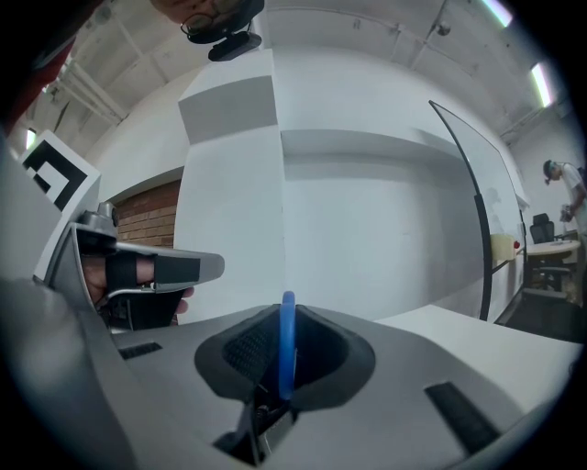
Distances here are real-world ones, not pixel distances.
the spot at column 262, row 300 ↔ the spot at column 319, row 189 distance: 51 centimeters
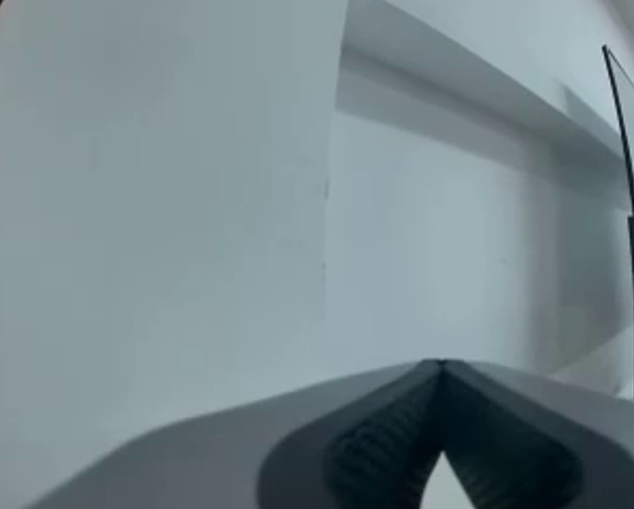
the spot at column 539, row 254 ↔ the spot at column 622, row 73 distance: 72 centimeters
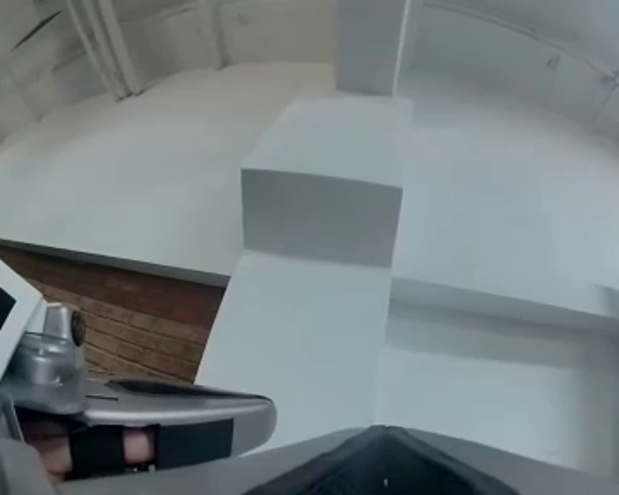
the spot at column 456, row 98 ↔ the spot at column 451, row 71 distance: 37 centimeters
